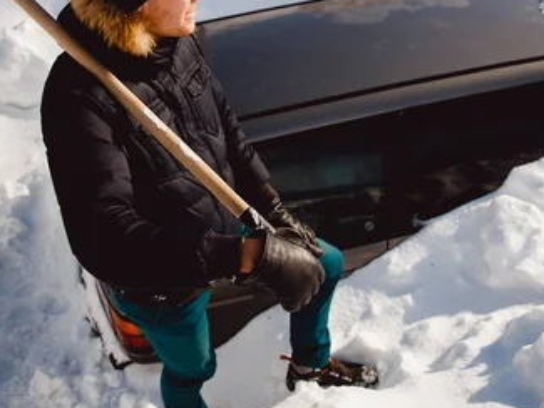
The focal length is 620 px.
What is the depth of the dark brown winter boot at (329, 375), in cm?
234.2
